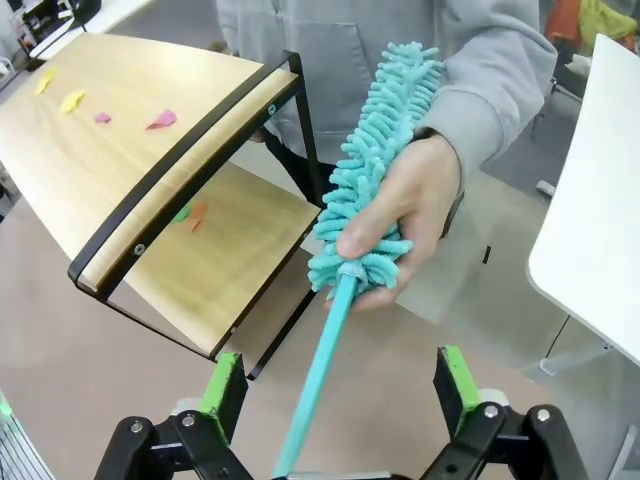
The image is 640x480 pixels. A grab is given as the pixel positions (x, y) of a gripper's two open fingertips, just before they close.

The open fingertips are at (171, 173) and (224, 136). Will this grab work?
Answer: No

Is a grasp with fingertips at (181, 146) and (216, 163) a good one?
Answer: Yes

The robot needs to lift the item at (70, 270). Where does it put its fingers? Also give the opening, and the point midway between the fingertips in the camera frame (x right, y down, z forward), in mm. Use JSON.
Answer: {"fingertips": [[190, 123], [196, 205]], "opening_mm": 72, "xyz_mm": [-77, -54, 207]}

